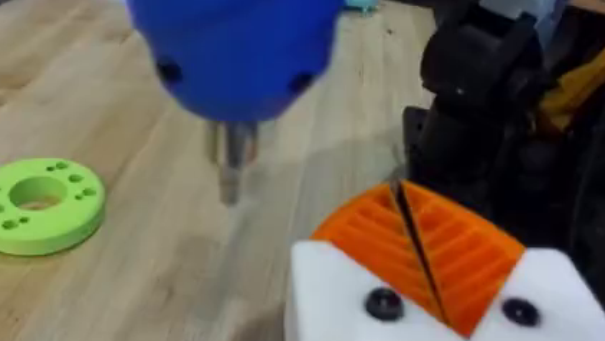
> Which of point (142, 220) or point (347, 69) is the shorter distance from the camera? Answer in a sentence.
In this photo, of point (142, 220) and point (347, 69), the one closer to the camera is point (142, 220).
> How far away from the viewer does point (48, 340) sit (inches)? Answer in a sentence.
Point (48, 340) has a depth from the camera of 11.5 inches.
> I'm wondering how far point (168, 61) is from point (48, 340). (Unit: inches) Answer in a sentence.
Point (48, 340) and point (168, 61) sit about 10.4 inches from each other.
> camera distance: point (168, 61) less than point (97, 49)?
yes
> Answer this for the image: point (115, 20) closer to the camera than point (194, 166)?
no
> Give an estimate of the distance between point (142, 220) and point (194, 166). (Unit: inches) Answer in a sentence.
The actual distance between point (142, 220) and point (194, 166) is close to 3.2 inches.
